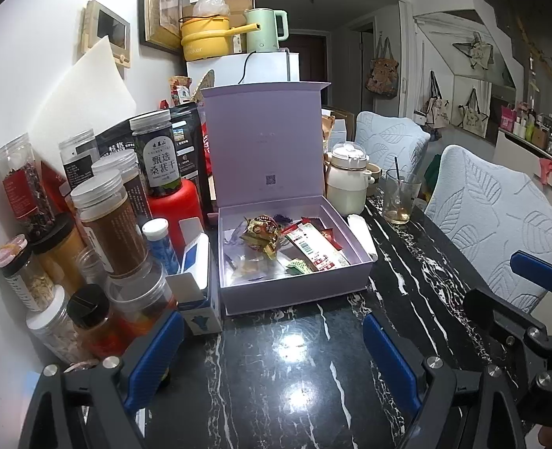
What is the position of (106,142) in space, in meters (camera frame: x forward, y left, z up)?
(0.313, 0.279, 0.144)

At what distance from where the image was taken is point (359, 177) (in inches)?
18.64

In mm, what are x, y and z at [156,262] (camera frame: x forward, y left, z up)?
(261, 142, -43)

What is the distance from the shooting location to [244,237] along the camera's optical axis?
1.139 ft

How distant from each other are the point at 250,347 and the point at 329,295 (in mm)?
138

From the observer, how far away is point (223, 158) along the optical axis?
436mm

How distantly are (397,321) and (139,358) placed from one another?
0.337 meters

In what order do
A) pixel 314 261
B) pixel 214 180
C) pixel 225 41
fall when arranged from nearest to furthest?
pixel 314 261 < pixel 214 180 < pixel 225 41

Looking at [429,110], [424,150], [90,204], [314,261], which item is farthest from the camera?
[429,110]

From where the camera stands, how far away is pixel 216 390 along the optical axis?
0.226 metres

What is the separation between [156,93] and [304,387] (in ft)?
3.217

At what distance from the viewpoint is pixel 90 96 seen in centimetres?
31.6

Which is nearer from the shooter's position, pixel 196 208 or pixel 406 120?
pixel 196 208

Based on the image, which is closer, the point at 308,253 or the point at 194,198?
the point at 194,198

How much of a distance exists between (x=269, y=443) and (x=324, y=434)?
2.32 inches

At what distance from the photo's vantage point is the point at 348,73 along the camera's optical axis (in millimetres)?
2851

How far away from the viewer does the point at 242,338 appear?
0.291m

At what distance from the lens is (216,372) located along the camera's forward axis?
247mm

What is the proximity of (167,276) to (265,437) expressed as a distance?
0.669 ft

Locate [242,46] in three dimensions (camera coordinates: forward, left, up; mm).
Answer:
(986, 165, 920)

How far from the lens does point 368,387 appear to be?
22.1cm

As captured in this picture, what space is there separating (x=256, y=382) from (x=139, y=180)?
0.278m

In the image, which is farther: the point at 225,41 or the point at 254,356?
the point at 225,41
